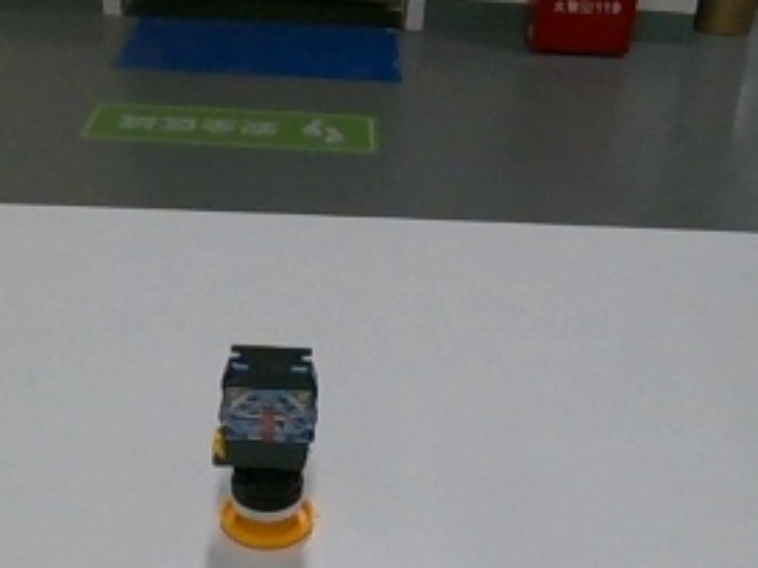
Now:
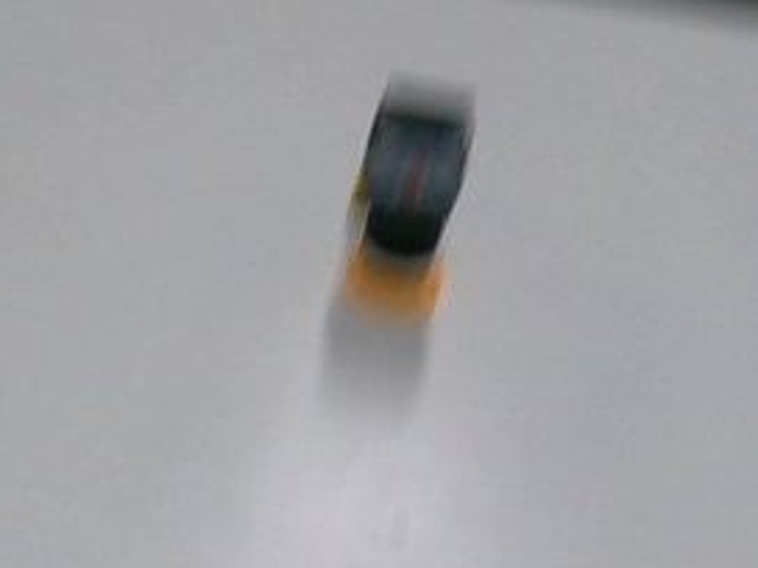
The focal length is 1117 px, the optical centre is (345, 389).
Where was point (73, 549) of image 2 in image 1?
out of view
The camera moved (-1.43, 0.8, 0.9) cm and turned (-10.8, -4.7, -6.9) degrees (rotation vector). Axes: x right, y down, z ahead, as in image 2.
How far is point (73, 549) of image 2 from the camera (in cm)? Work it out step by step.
In image 1: out of view, so can't triangulate
Depth ≈ 36.3 cm
